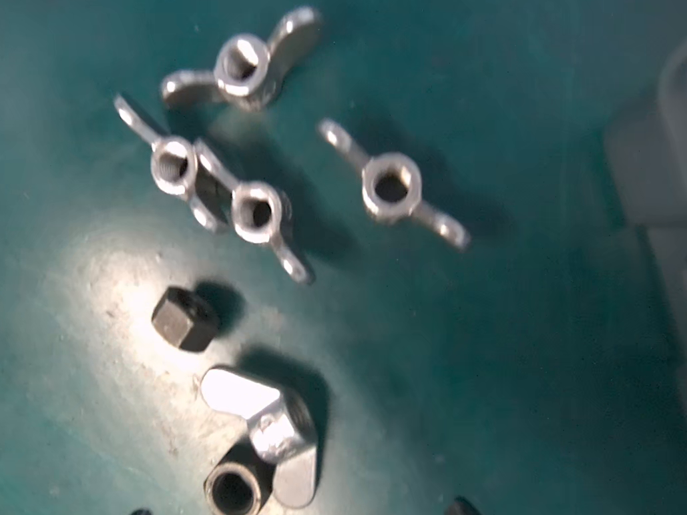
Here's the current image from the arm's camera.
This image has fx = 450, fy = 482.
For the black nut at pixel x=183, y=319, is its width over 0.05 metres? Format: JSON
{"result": false}
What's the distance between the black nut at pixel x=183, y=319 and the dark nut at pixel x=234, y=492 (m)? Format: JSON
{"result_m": 0.061}
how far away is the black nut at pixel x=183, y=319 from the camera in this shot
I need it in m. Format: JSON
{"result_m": 0.145}
